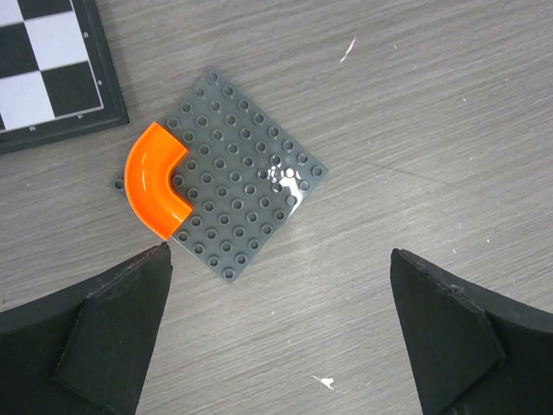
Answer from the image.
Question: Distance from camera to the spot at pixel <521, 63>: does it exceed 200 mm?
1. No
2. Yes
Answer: 2

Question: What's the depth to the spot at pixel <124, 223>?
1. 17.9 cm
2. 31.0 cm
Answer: 2

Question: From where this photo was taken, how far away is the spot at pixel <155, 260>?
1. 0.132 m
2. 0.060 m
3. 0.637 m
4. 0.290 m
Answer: 1

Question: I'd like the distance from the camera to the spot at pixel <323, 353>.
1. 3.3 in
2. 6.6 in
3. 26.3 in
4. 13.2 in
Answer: 4

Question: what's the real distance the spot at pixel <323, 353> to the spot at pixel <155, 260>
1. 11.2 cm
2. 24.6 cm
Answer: 2

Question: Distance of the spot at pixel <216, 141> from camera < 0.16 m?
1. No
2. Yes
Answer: 1

